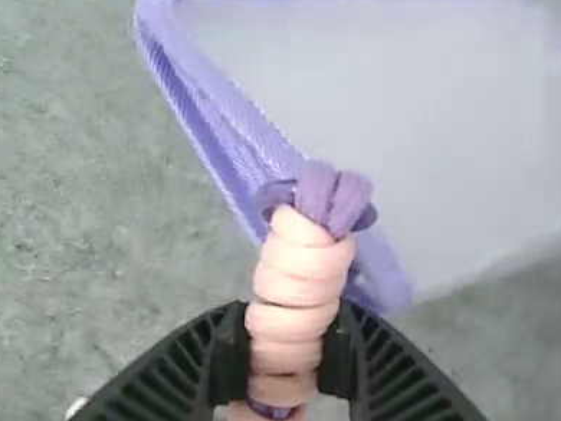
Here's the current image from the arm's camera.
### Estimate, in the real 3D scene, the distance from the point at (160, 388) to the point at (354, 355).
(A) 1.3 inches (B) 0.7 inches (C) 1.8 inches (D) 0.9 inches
(A) 1.3 inches

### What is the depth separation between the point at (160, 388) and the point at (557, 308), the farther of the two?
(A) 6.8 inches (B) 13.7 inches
(A) 6.8 inches

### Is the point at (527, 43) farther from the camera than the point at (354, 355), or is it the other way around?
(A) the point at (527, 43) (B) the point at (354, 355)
(A) the point at (527, 43)

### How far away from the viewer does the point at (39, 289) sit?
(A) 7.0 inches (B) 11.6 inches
(B) 11.6 inches

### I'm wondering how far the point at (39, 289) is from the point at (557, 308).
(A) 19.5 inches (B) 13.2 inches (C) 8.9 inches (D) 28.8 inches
(C) 8.9 inches

